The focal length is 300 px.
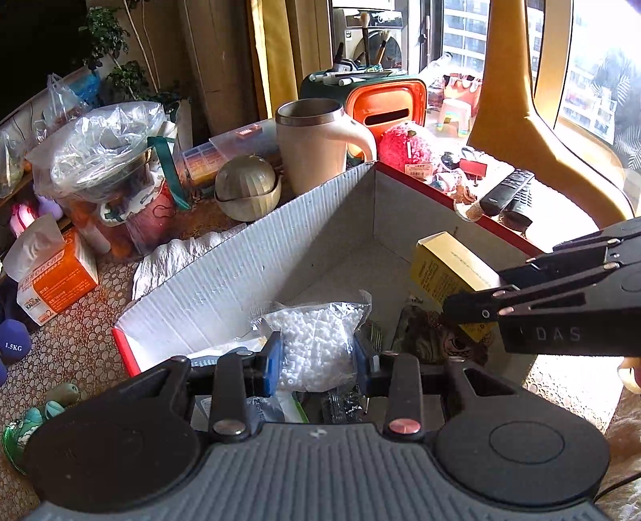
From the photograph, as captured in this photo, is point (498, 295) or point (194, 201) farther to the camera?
point (194, 201)

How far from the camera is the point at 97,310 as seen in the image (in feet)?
1.048

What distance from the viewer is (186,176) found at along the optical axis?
1.412ft

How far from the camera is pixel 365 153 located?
1.201 ft

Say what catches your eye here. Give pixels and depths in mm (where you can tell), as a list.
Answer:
- round beige bowl (246, 186): 350 mm
- open red-and-white cardboard box (248, 273): 247 mm
- plastic-wrapped basket (107, 172): 273 mm
- tissue box (52, 276)
- yellow carton (445, 268): 174 mm
- orange-and-green case (384, 104): 419 mm

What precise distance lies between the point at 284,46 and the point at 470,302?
1.501 meters

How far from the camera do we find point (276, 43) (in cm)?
112.7

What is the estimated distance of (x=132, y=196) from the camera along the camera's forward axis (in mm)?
336

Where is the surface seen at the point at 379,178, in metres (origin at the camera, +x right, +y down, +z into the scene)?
(0.063, -0.088, 0.288)

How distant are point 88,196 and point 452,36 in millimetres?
2888

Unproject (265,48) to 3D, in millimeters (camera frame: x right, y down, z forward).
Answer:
(-242, -1020, 1117)

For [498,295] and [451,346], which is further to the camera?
[451,346]

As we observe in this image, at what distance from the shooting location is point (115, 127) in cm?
28.9

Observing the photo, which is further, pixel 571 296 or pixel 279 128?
pixel 279 128

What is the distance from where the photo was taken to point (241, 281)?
24.6 cm

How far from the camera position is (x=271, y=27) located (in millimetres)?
1064

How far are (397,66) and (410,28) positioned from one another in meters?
0.561

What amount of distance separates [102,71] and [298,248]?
1.708 meters
